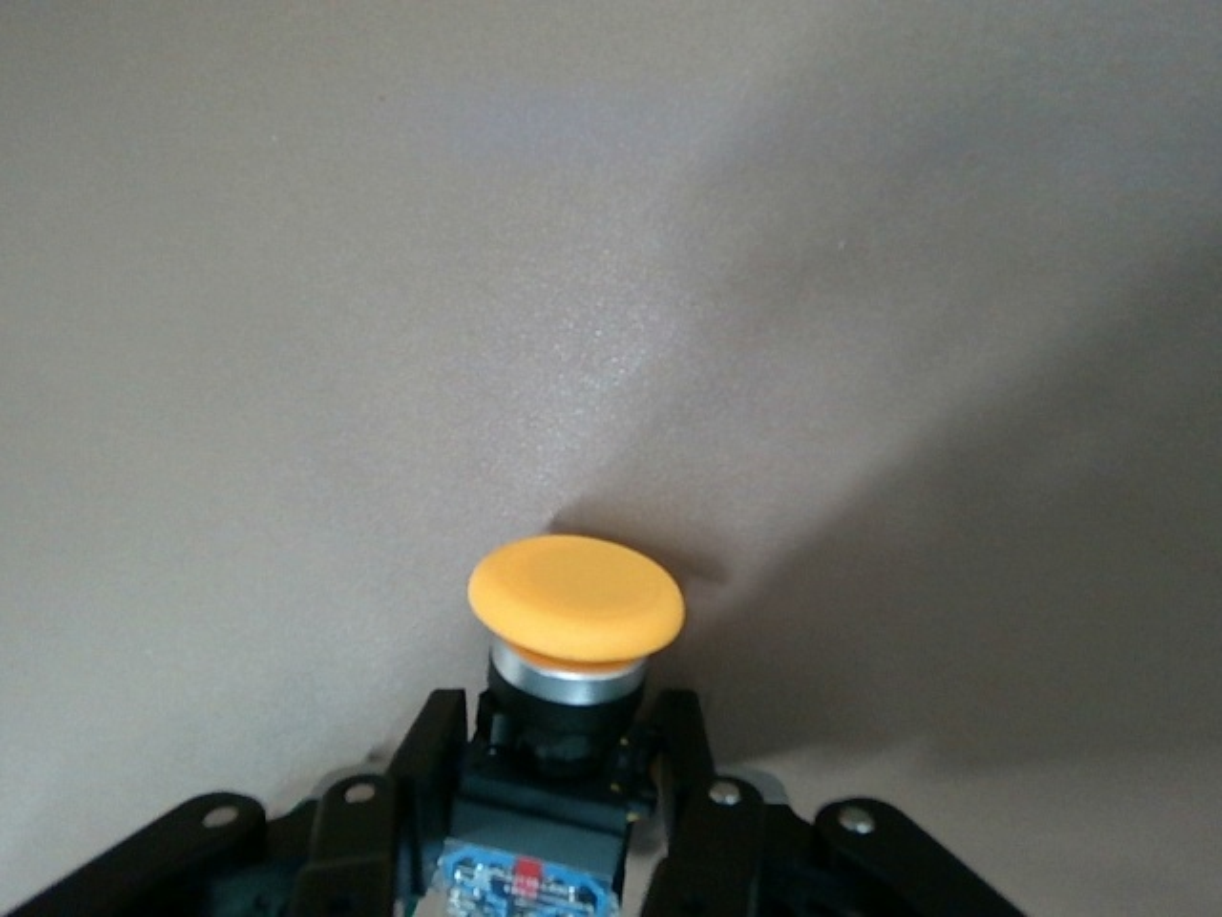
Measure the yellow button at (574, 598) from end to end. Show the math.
Actual span: about 3.8 cm
Edges: (470, 598), (680, 598)
Span in the image = 680 - 470 = 210 px
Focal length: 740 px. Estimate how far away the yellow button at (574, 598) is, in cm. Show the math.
Depth = focal length * actual span / span in the image = 740 * 3.8 / 210 = 13.4 cm
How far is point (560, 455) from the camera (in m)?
0.153
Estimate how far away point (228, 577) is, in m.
0.186
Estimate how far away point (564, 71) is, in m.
0.137
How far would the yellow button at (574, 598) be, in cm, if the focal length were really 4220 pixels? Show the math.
Depth = focal length * actual span / span in the image = 4220 * 3.8 / 210 = 76.4 cm
